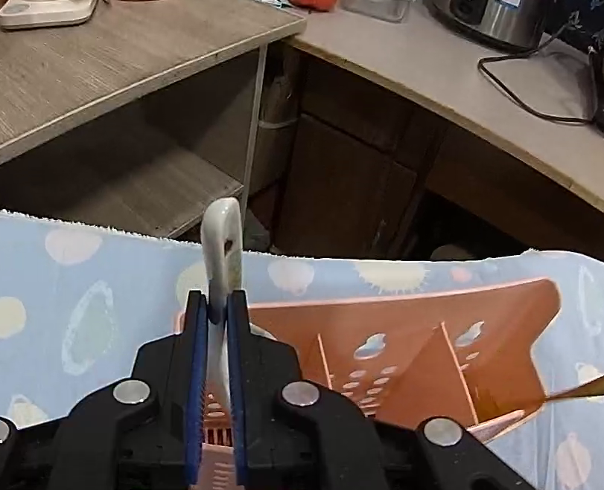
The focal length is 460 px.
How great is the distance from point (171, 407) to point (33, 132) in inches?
14.97

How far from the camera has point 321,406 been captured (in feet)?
0.268

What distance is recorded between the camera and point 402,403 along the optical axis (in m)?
0.251

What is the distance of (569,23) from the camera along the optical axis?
2.980 feet

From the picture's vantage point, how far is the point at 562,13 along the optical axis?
35.43 inches

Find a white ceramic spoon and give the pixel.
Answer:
[226,245]

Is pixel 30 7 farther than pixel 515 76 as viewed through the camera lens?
No

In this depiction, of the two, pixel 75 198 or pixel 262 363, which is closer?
pixel 262 363

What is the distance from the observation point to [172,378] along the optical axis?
0.089 m

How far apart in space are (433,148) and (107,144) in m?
0.647

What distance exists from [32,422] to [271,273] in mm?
208

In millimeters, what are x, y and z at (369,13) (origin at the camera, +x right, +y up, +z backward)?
(138, 416, -758)

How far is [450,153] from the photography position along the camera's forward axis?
2.320ft

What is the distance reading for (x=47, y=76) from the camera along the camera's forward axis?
1.389 ft

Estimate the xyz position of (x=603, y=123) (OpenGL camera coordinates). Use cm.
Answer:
(51.5, 17.5, -62.7)

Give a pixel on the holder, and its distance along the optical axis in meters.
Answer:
[440,341], 0.223 meters

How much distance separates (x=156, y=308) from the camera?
0.325 meters

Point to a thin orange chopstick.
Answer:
(582, 393)

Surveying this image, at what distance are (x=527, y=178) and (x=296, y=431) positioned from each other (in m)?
0.670
